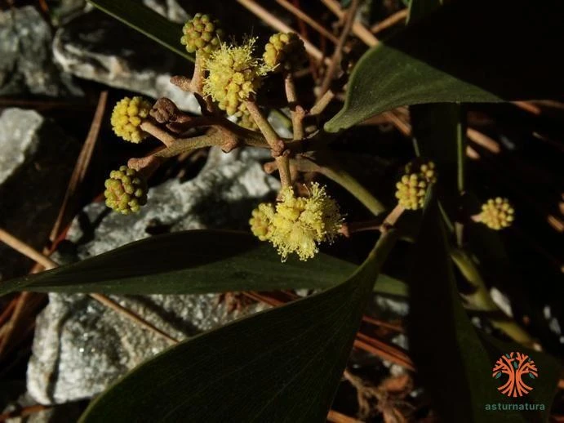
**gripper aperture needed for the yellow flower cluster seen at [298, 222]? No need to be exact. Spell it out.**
One centimetre

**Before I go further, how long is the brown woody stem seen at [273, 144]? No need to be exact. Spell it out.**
One centimetre

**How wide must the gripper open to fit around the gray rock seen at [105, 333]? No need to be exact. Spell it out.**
Three centimetres

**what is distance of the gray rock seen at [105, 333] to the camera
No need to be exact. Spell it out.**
Fifteen centimetres

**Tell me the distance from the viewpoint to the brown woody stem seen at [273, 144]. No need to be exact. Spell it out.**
Eleven centimetres

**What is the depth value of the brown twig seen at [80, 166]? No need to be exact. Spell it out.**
Sixteen centimetres

